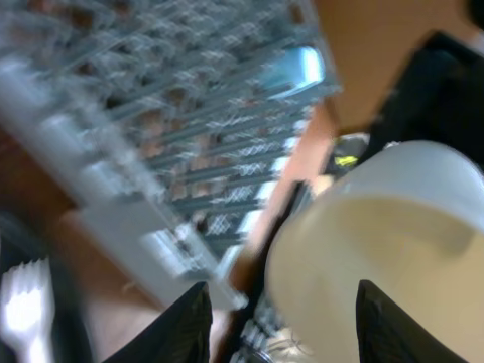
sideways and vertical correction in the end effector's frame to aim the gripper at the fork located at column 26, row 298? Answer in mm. left 188, down 108
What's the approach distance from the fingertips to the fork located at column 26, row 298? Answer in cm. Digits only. 10.2
